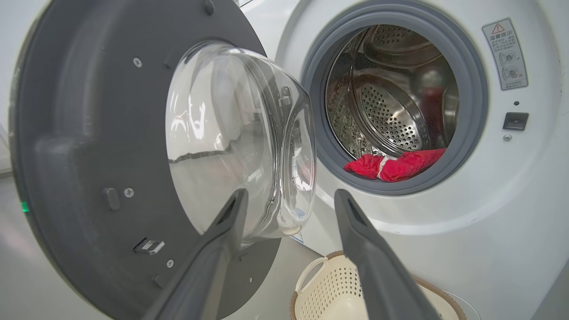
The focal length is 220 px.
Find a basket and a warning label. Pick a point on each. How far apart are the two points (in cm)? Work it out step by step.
Basket: at (329, 288), depth ~ 55.3 cm
Warning label: at (505, 53), depth ~ 23.7 cm
Offset in the image plane ~ 45.2 cm
Depth offset = 55.3 - 23.7 = 31.6 cm
Total distance = sqrt(offset in the image plane**2 + depth offset**2) = sqrt(45.2**2 + 31.6**2) = 55.2 cm
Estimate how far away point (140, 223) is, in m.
0.172
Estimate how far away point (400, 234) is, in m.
0.433
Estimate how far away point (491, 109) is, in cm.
26.9
